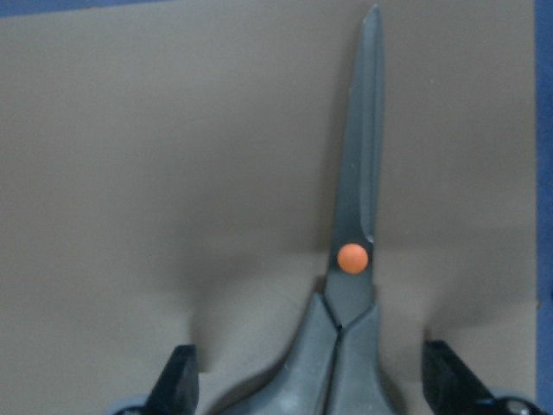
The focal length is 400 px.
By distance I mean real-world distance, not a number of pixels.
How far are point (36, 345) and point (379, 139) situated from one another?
0.147 m

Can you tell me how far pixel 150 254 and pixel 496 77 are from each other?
13.4 centimetres

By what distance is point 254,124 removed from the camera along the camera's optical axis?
0.452ft

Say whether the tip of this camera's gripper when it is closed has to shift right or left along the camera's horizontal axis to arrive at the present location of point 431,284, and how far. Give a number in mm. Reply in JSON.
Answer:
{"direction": "right", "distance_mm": 43}

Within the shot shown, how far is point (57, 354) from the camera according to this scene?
0.495ft

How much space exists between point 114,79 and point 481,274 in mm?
145

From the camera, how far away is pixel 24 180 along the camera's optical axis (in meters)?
0.143

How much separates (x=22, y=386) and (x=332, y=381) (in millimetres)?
118

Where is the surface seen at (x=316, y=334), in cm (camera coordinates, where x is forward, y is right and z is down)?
(14.0, 1.4, 4.4)

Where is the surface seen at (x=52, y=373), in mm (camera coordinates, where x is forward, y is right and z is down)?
(152, -86, 63)

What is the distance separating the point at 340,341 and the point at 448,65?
0.100 meters

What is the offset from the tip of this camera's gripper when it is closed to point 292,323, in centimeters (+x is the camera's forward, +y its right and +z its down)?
(-1.4, -0.7, -1.6)

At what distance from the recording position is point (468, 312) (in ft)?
0.472

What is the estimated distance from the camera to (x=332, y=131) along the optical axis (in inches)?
5.41

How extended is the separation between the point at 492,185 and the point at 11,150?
0.168 m

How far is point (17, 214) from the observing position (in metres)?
0.144

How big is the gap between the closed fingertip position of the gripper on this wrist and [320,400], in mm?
22

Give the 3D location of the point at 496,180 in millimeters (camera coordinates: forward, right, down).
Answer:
(138, 75, -10)

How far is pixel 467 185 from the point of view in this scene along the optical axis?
0.138 meters

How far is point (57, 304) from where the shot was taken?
0.486 feet

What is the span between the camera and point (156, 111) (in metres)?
0.138
